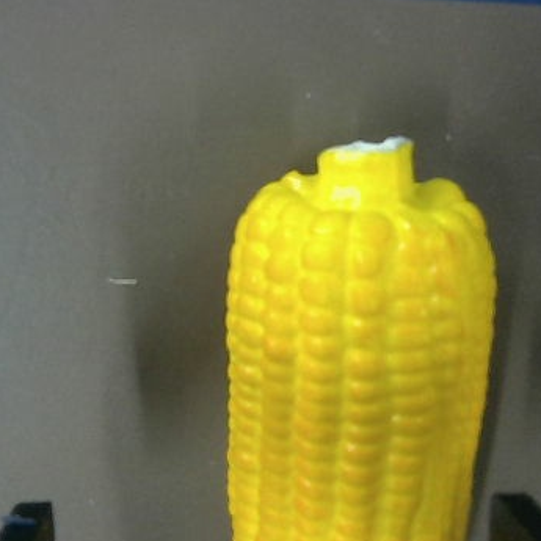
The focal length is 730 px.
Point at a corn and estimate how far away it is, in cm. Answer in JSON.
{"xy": [361, 278], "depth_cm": 12.5}
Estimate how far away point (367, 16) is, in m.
0.15
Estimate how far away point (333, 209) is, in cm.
12.9
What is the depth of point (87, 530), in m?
0.18
